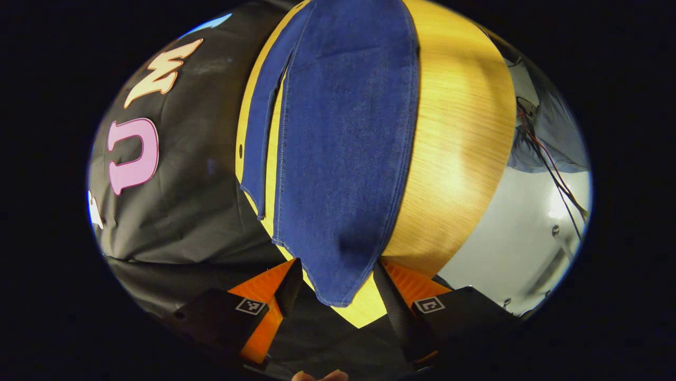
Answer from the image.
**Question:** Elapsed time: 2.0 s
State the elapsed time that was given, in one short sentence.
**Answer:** The elapsed time is 2.0 s.

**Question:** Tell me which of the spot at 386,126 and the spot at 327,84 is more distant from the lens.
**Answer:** the spot at 327,84

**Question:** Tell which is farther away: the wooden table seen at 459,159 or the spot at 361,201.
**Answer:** the spot at 361,201

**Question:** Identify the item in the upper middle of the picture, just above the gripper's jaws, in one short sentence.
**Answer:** It is a piece of dark blue denim-like fabric with stitched edges.

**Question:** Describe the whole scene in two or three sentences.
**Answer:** A wide-angle view with dark edges shows a gripper with black and orange jaws pointing at blue cloth on a yellow, wood-grained surface. To the left is a wrinkled black sheet with colourful letters on it, and to the right is a pale grey area with some dark cables.

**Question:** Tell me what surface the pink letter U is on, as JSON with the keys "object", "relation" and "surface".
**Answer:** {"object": "pink letter U", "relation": "on", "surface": "black sheet"}

